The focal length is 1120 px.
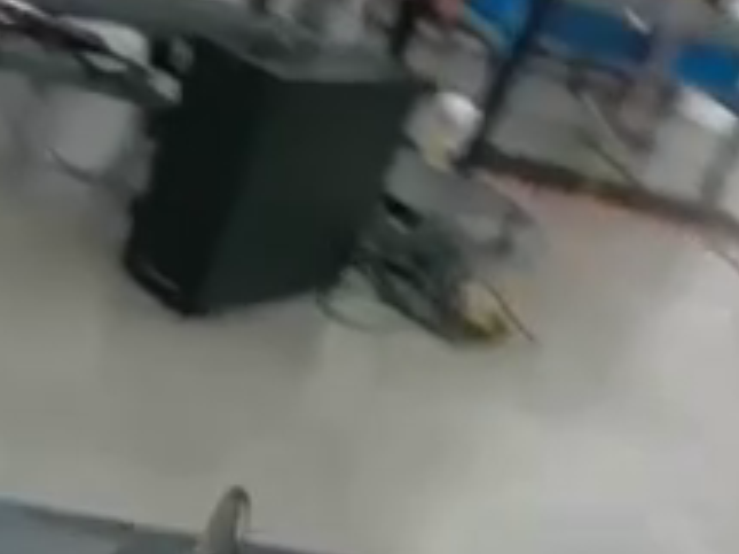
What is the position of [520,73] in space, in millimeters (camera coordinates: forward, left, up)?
(3579, -416, 590)

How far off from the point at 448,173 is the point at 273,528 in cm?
193.7

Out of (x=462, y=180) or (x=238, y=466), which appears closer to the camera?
(x=238, y=466)

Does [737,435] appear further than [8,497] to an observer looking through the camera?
Yes

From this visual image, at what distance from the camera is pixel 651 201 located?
454.9cm

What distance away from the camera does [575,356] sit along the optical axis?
9.895ft

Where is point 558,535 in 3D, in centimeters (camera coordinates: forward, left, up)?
(219.2, -34.1, -48.6)

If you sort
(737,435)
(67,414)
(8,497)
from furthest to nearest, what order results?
(737,435) > (67,414) > (8,497)

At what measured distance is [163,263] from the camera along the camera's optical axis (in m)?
2.393

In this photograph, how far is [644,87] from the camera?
3683mm

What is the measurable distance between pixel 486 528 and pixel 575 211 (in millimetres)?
2153

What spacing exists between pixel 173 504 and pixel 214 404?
0.358 metres

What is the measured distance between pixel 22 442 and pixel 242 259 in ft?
2.499

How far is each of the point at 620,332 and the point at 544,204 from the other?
838 millimetres

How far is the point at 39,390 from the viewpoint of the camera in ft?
6.303

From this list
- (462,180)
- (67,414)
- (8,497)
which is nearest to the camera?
(8,497)

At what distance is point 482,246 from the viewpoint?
3375 millimetres

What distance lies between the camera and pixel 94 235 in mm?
2574

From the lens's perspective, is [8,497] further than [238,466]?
No

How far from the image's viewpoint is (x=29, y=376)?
1954mm

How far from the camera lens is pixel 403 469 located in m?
2.179

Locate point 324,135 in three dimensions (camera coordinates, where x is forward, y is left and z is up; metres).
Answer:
(2.391, 0.103, 0.289)

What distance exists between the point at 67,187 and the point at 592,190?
1991 mm
